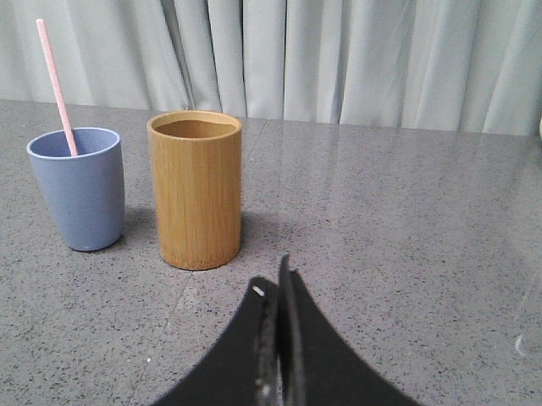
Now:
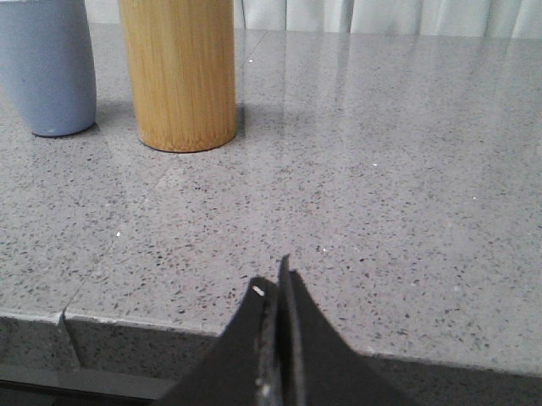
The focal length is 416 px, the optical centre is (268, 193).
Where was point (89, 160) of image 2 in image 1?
[119, 278]
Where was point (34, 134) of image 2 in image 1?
[71, 249]
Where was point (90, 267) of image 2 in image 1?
[128, 394]
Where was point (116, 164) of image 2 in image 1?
[142, 283]
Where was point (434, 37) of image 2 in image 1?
[414, 131]
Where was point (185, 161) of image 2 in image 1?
[199, 279]
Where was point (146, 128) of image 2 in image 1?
[168, 250]
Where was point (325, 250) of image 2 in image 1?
hidden
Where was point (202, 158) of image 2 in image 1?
[213, 276]
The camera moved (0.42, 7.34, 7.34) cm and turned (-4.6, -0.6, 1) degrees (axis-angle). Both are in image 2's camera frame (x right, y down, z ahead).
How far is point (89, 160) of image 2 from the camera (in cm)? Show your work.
Same point in image 1: (119, 278)
Lens distortion: small
Without the rotation = (119, 278) rotated by (4.6, 0.6, -1) degrees = (127, 246)
Shift in y = 246 - 160 = 86 px
Pixels from centre = 246 - 193 = 53 px
Depth = (focal length * move down - pixels from centre * move ahead) / shift = (416 * 7.34 - 53 * 7.34) / 86 = (3053.44 - 389.02) / 86 = 2664.42 / 86 = 31.0 cm
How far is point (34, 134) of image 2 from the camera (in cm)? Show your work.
Same point in image 1: (71, 249)
Lens distortion: small
Without the rotation = (71, 249) rotated by (4.6, 0.6, -1) degrees = (79, 218)
Shift in y = 218 - 134 = 84 px
Pixels from centre = 218 - 193 = 25 px
Depth = (focal length * move down - pixels from centre * move ahead) / shift = (416 * 7.34 - 25 * 7.34) / 84 = (3053.44 - 183.5) / 84 = 2869.94 / 84 = 34.2 cm
